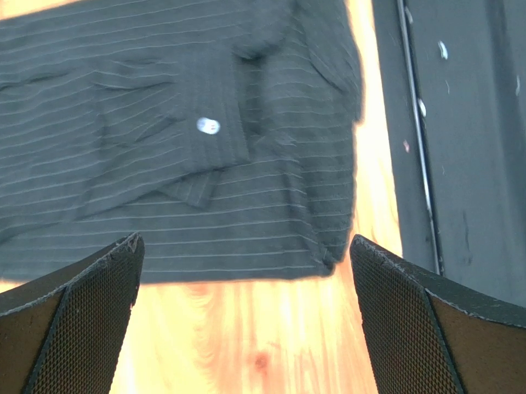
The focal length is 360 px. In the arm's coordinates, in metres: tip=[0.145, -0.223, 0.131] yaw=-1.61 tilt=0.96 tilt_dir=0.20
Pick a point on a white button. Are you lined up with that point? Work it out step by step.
White button: at (207, 125)
Going straight down, the gripper lands at: (301, 232)
Error right in the picture: about -0.080 m
Error up in the picture: about 0.089 m
Picture right, in the arm's axes = (cos(yaw), sin(yaw)) = (cos(-1.61), sin(-1.61)) = (-0.039, -0.999)
Picture up, in the arm's axes = (-sin(yaw), cos(yaw)) = (0.999, -0.039)
Move = error right * picture right + error up * picture up = -0.080 * (-0.039, -0.999) + 0.089 * (0.999, -0.039) = (0.092, 0.076) m
New position = tip + move = (0.145, -0.223) + (0.092, 0.076) = (0.237, -0.147) m
Distance to move = sqrt(0.092^2 + 0.076^2) = 0.119 m
Lined up (within 0.02 m)? 0.119 >= 0.02, so no
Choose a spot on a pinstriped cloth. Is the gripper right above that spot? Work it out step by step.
Pinstriped cloth: at (57, 157)
Going straight down, the gripper lands at: (301, 232)
Error right in the picture: about -0.236 m
Error up in the picture: about 0.067 m
Picture right, in the arm's axes = (cos(yaw), sin(yaw)) = (cos(-1.61), sin(-1.61)) = (-0.039, -0.999)
Picture up, in the arm's axes = (-sin(yaw), cos(yaw)) = (0.999, -0.039)
Move = error right * picture right + error up * picture up = -0.236 * (-0.039, -0.999) + 0.067 * (0.999, -0.039) = (0.076, 0.233) m
New position = tip + move = (0.145, -0.223) + (0.076, 0.233) = (0.221, 0.010) m
Distance to move = sqrt(0.076^2 + 0.233^2) = 0.245 m
Lined up (within 0.02 m)? 0.245 >= 0.02, so no
